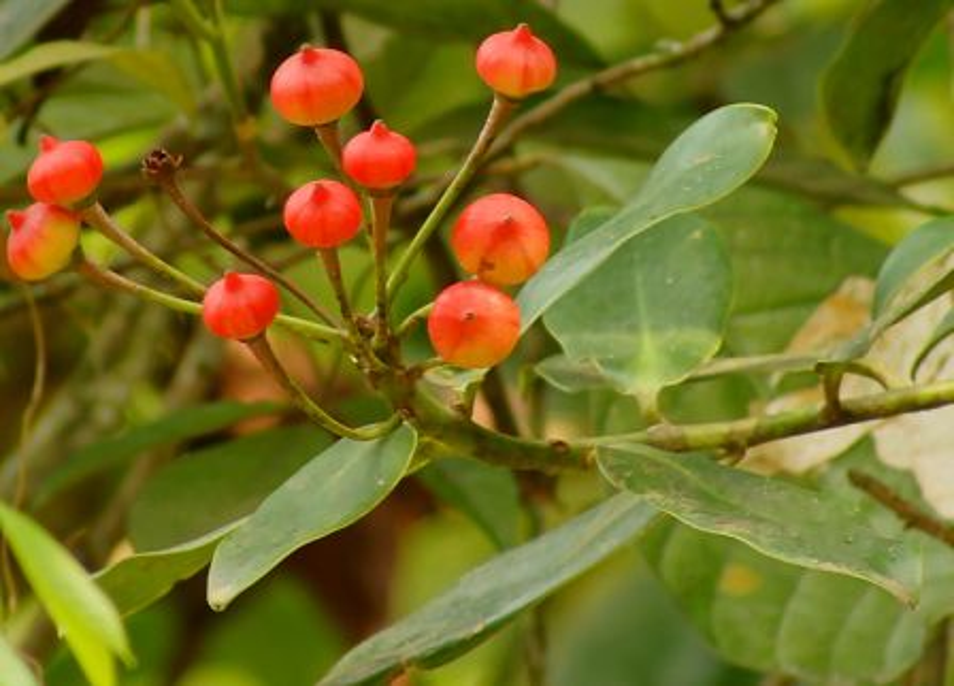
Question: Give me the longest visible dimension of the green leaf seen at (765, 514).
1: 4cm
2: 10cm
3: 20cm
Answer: 1

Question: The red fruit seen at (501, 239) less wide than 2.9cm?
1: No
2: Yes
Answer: 2

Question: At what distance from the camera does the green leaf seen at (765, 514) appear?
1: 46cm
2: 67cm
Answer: 1

